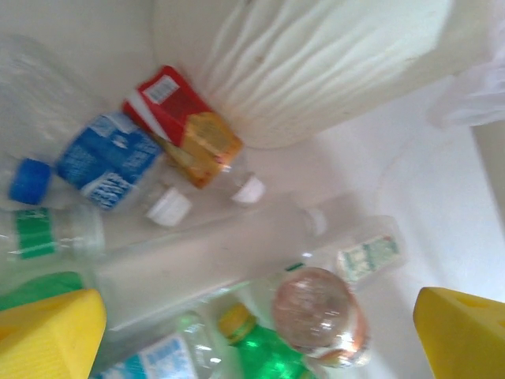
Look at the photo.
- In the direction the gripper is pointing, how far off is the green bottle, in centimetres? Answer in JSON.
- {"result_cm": 10.9}
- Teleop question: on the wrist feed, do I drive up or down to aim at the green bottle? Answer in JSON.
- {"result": "down"}
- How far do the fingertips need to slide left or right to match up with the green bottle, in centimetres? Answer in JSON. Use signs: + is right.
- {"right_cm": 1.0}
